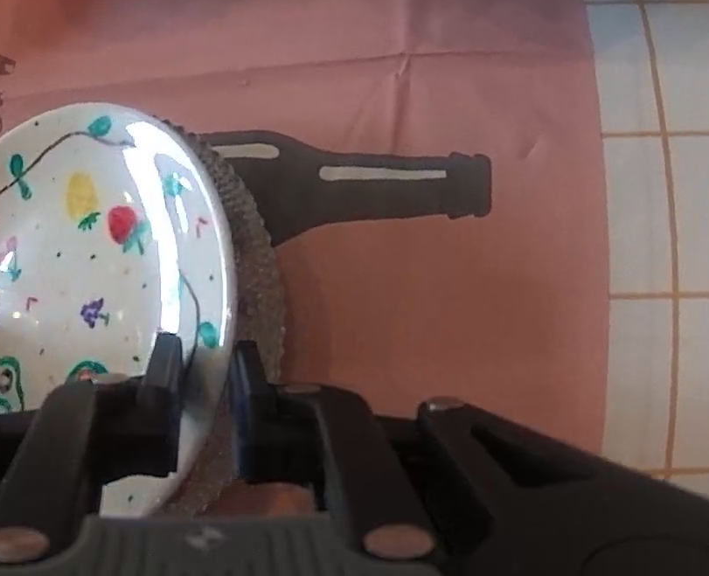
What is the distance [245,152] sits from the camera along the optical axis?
0.713 ft

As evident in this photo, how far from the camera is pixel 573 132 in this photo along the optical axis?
0.190m

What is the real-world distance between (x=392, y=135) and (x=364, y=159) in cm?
1.2

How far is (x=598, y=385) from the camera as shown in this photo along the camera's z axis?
175mm

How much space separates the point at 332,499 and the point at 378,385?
11.9cm

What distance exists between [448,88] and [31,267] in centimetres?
14.3

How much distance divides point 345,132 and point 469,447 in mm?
147

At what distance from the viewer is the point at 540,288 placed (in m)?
0.184

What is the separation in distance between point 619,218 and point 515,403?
0.199ft

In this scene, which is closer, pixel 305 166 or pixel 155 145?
pixel 155 145

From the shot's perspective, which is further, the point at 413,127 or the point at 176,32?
the point at 176,32

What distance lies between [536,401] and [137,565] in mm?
143

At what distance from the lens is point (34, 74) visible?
25.3 centimetres

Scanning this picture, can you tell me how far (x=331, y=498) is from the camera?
72 millimetres

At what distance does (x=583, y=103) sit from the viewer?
0.627 feet

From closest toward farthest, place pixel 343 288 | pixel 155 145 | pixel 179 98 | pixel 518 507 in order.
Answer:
pixel 518 507, pixel 155 145, pixel 343 288, pixel 179 98

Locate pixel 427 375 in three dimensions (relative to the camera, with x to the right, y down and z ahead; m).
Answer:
(0.022, 0.025, 0.187)

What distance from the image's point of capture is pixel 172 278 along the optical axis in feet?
0.531

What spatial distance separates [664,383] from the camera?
17.0 cm

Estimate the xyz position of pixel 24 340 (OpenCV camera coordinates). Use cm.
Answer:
(-9.6, 1.8, 17.5)

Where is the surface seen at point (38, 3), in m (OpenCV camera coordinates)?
(-0.147, -0.136, 0.265)

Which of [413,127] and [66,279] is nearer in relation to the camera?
[66,279]

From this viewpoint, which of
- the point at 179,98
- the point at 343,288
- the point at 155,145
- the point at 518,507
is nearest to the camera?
the point at 518,507
